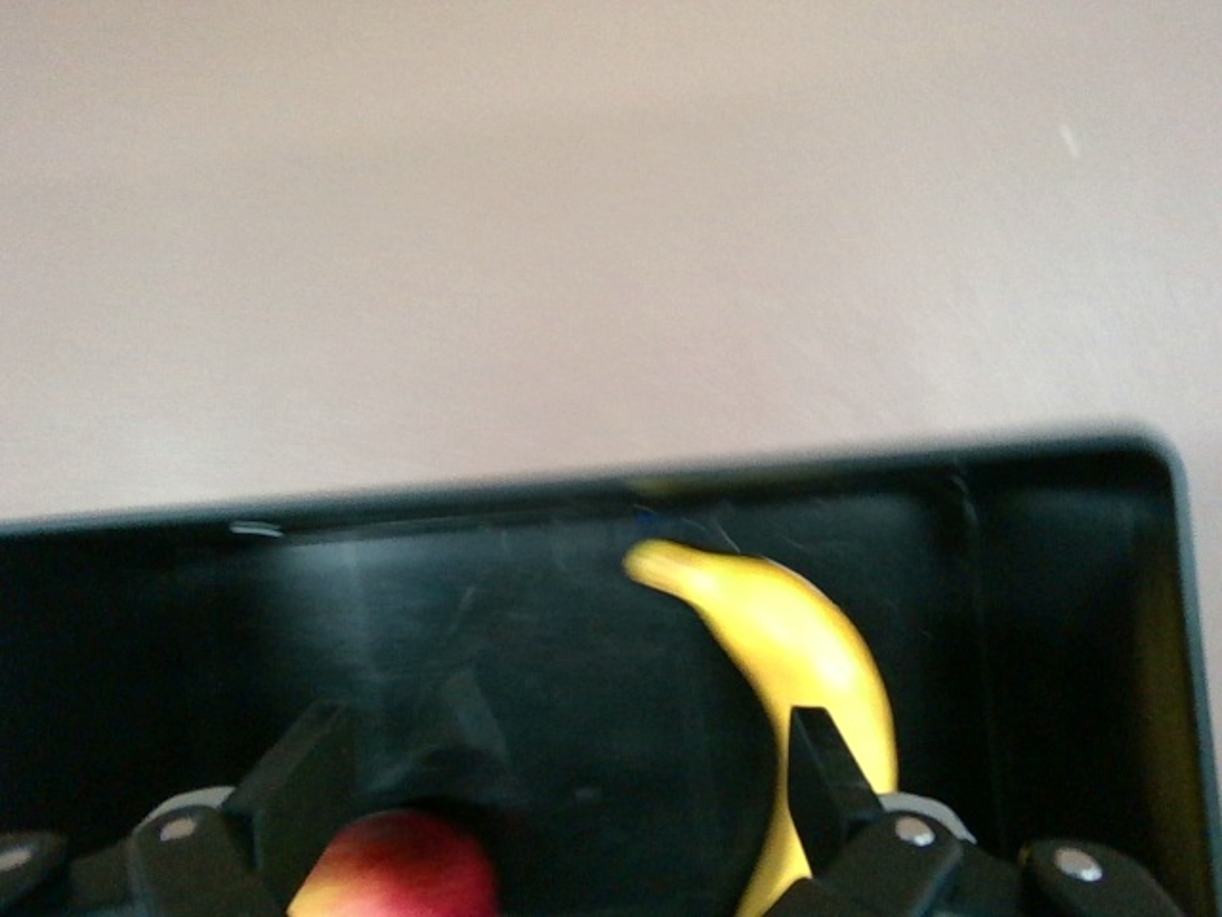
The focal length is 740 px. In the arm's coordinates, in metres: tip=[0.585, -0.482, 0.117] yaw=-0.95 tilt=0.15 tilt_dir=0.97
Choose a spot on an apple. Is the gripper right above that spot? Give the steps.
Apple: at (403, 870)
Where the gripper would land: (607, 648)
Error right in the image ≈ -0.062 m
Error up in the image ≈ -0.060 m
Image right, in the arm's axes = (cos(yaw), sin(yaw)) = (cos(-0.95), sin(-0.95)) = (0.582, -0.813)
Image up, in the arm's axes = (-sin(yaw), cos(yaw)) = (0.813, 0.582)
Move = error right × image right + error up × image up = -0.062 × (0.582, -0.813) + (-0.060) × (0.813, 0.582) = (-0.085, 0.015) m
Target = tip + move = (0.585, -0.482) + (-0.085, 0.015) = (0.500, -0.467) m
Distance to move = √((-0.085)² + 0.015²) = 0.086 m
Lined up (within 0.02 m)? 0.086 ≥ 0.02, so no
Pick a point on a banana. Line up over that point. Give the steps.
Banana: at (793, 650)
Where the gripper would land: (607, 648)
Error right in the image ≈ 0.065 m
Error up in the image ≈ 0.004 m
Image right, in the arm's axes = (cos(yaw), sin(yaw)) = (cos(-0.95), sin(-0.95)) = (0.582, -0.813)
Image up, in the arm's axes = (-sin(yaw), cos(yaw)) = (0.813, 0.582)
Move = error right × image right + error up × image up = 0.065 × (0.582, -0.813) + 0.004 × (0.813, 0.582) = (0.041, -0.051) m
Target = tip + move = (0.585, -0.482) + (0.041, -0.051) = (0.626, -0.533) m
Distance to move = √(0.041² + (-0.051)²) = 0.065 m
Lined up to begin with (within 0.02 m)? 0.065 ≥ 0.02, so no
